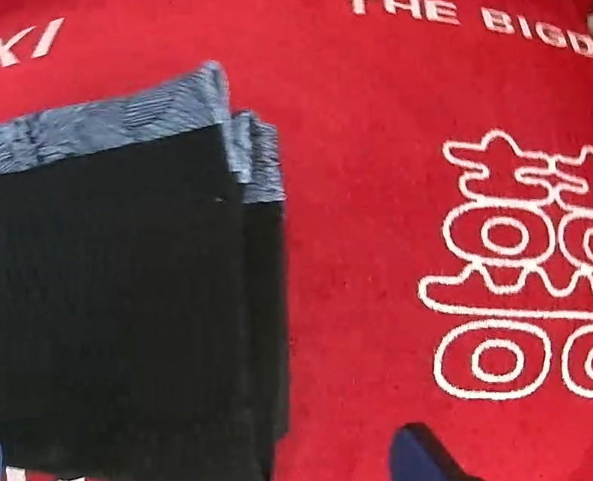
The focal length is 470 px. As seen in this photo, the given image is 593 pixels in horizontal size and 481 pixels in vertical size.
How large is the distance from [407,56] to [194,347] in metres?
0.26

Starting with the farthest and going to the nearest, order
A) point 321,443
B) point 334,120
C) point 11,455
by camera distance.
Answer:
1. point 334,120
2. point 321,443
3. point 11,455

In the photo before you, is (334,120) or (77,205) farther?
(334,120)

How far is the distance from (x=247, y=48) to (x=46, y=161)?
177mm

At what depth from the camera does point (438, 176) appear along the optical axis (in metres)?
0.29

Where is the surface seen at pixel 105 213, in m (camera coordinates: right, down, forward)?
(-0.087, -0.014, 0.202)

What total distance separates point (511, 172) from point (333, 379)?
17.8cm

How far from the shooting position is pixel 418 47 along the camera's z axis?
322 millimetres

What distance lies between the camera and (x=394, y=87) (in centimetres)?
30.9

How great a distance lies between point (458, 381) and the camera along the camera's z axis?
0.25 m

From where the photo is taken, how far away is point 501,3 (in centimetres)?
34.1

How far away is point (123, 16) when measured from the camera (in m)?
0.35

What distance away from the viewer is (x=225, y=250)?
0.633 ft

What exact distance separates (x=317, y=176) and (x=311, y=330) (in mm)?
94

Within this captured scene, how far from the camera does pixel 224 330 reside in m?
0.18

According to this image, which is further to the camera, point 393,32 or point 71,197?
point 393,32

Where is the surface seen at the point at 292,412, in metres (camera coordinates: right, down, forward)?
(0.000, 0.094, 0.246)

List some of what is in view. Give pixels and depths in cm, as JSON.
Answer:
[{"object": "pants", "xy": [70, 310], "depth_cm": 19.3}]
